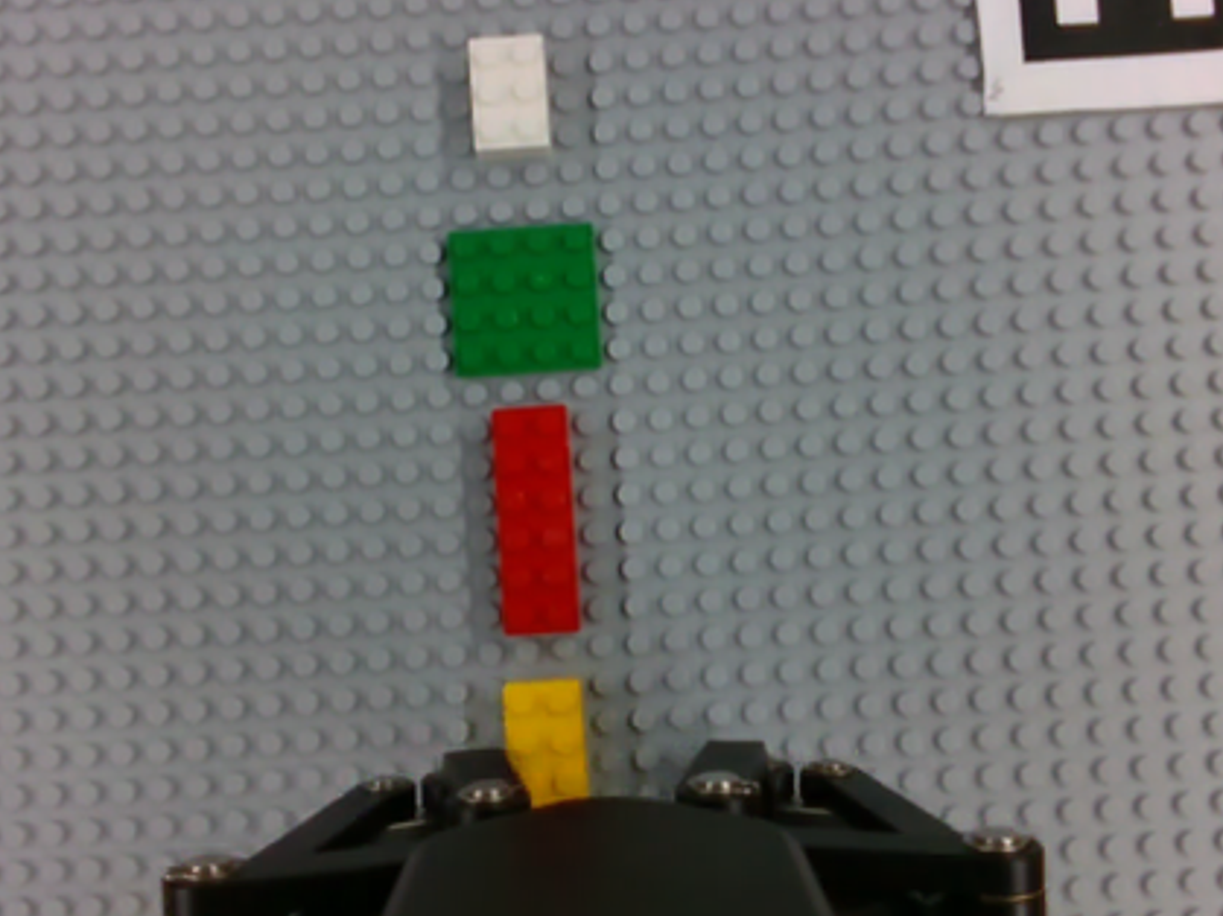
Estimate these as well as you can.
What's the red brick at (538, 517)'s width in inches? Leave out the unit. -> 0.6
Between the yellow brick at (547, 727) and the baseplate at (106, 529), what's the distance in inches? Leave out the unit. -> 4.1
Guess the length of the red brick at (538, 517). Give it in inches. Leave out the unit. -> 1.9
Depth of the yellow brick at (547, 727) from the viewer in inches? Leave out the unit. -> 10.7
